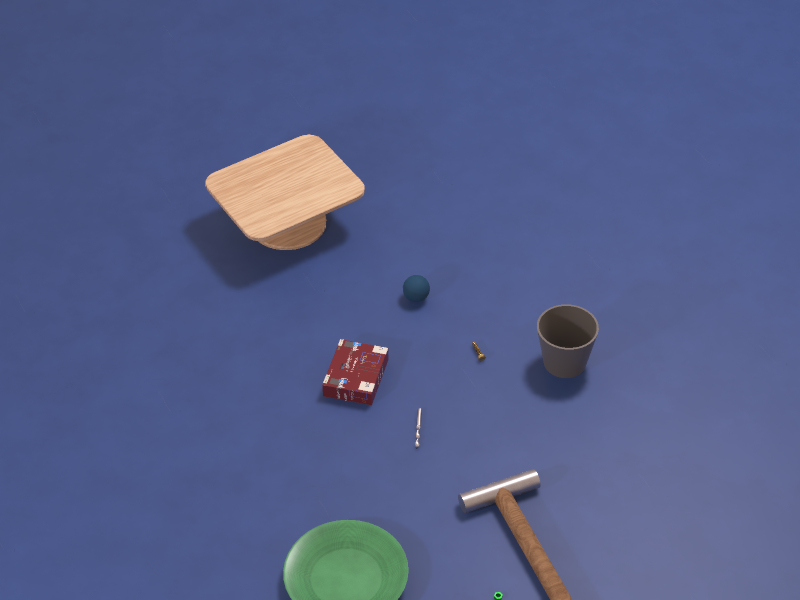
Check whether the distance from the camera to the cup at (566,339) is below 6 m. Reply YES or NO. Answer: YES.
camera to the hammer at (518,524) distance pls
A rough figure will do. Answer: 2.2 m.
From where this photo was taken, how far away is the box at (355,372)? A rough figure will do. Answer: 2.4 m.
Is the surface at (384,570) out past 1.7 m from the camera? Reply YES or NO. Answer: YES.
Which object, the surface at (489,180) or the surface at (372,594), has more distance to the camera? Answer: The surface at (489,180).
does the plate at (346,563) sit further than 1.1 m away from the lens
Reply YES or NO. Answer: YES.
